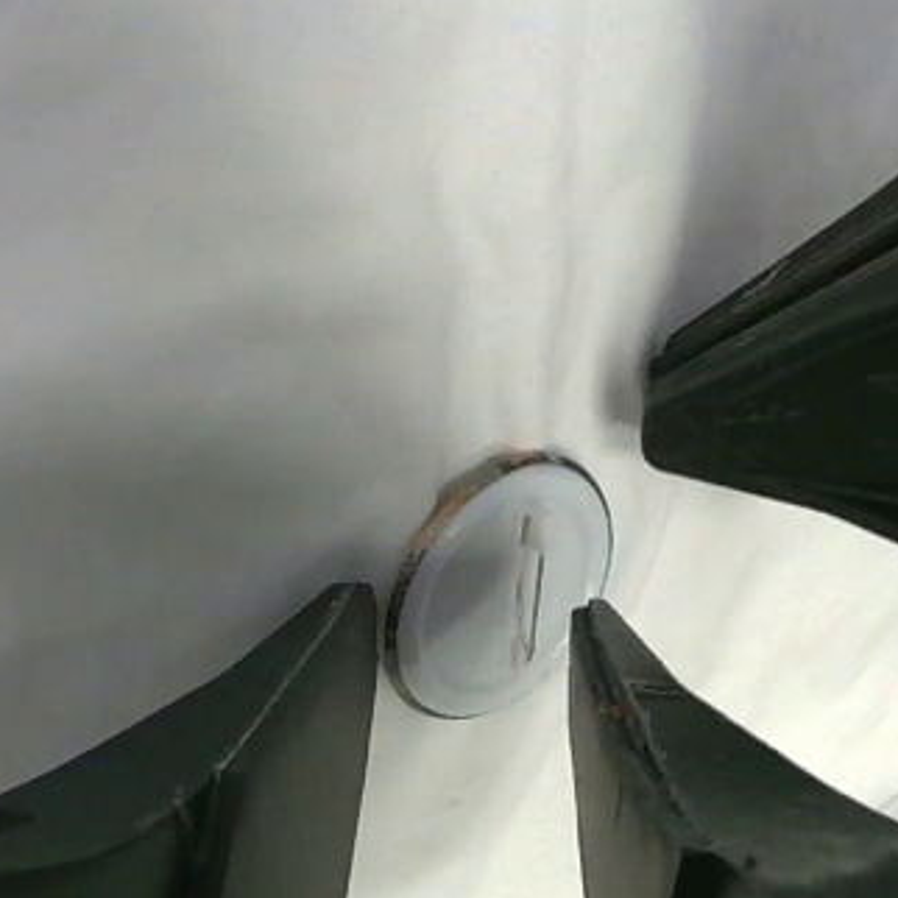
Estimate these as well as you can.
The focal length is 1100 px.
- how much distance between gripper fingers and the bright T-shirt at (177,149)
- around 71 millimeters
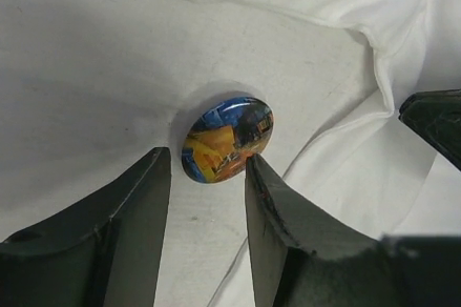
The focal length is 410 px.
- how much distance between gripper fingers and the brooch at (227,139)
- around 16 millimeters
